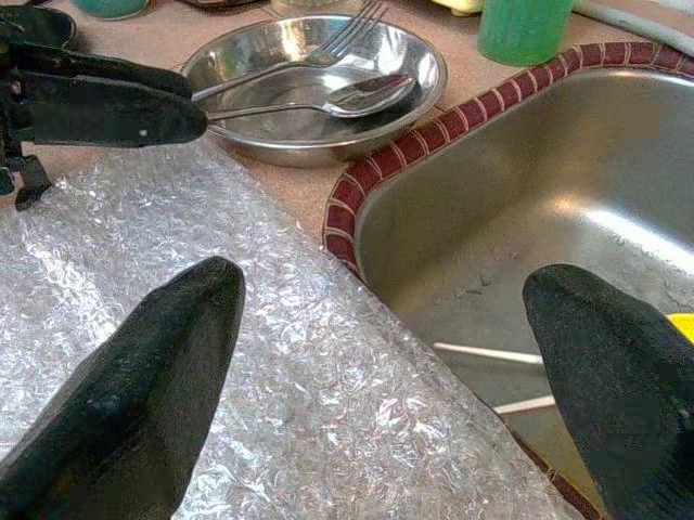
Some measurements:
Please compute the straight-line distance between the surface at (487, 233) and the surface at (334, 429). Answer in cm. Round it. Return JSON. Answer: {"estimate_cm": 29}
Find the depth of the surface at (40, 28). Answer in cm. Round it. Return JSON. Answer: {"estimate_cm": 35}
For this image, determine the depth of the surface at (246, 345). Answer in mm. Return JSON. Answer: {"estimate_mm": 156}
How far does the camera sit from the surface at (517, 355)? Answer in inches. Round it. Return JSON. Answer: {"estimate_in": 13}
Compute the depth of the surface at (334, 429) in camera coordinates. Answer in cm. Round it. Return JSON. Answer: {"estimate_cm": 13}
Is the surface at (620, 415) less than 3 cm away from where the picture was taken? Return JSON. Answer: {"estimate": false}
